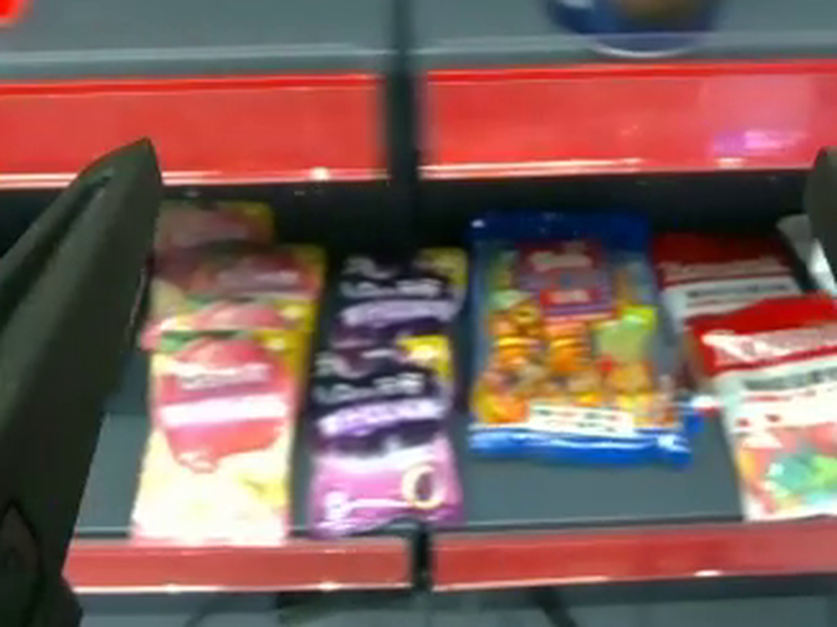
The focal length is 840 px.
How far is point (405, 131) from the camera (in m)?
0.313
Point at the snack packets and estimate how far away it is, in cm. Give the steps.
Pixel: (374, 377)
Opposite edges: (307, 391), (456, 394)
Size in the image = √((456 − 307)² + (394 − 391)²) = 149 px
Real size ≈ 11.7 cm
Distance from the camera = focal length × real size / size in the image = 840 × 11.7 / 149 = 66.0 cm
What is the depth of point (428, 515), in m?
0.592
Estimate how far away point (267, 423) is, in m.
0.629
